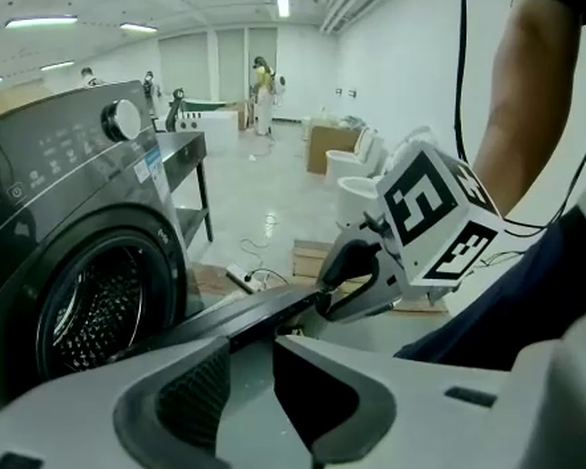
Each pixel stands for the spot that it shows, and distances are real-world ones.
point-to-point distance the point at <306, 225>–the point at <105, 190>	169 cm
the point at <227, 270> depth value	96 cm
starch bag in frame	0
